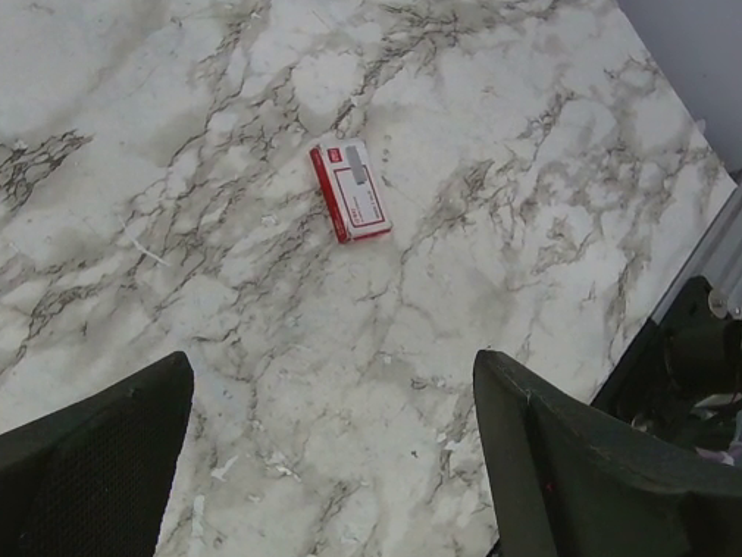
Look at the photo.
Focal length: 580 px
The small red-and-white box seen at (341, 163) has a width of 1.6 inches.
Along the camera's viewing axis, the small red-and-white box seen at (341, 163) is 15.6 inches out.
The overall length of the small red-and-white box seen at (341, 163) works out to 2.7 inches.
